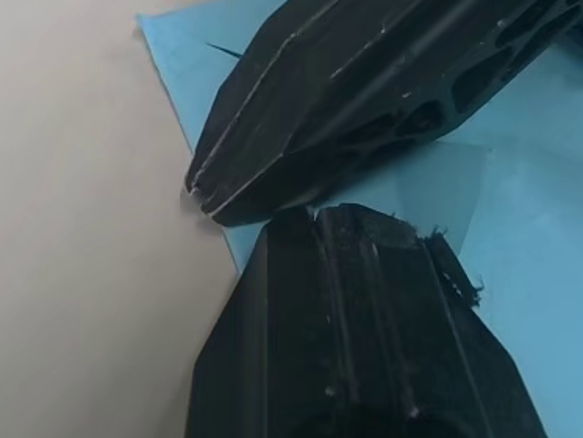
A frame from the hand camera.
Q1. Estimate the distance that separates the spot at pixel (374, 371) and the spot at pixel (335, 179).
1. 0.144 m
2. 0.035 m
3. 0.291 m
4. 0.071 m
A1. 2

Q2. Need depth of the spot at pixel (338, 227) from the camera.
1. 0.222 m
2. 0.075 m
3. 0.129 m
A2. 2

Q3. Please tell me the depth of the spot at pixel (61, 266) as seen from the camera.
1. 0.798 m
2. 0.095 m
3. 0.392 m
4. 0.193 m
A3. 2

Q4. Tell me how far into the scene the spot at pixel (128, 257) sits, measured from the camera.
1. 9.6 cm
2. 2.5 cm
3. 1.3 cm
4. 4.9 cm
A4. 1

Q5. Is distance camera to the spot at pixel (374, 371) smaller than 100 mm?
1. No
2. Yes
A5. 2

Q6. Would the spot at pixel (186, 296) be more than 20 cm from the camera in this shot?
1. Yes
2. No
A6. 2

